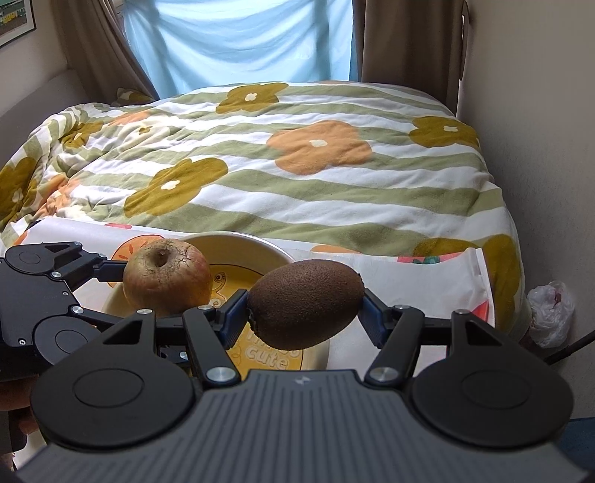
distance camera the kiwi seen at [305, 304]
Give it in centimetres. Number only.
12
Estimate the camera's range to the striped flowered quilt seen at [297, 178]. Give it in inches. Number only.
25
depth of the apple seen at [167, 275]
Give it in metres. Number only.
0.18
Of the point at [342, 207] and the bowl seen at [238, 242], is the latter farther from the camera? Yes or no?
no
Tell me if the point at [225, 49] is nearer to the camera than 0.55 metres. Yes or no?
no
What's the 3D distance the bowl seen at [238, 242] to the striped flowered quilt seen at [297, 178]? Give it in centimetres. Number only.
42
